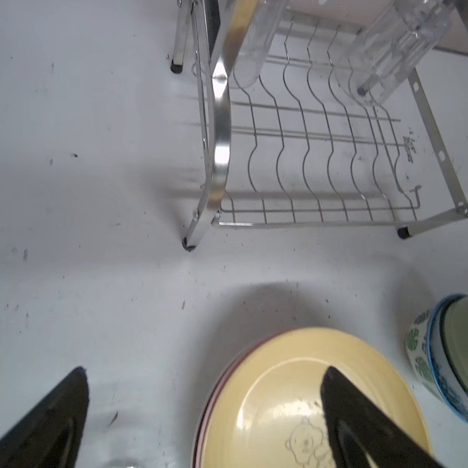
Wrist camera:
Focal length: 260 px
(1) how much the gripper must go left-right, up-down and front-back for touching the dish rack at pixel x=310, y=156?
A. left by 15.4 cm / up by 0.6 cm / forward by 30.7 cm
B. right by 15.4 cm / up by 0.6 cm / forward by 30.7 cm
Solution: B. right by 15.4 cm / up by 0.6 cm / forward by 30.7 cm
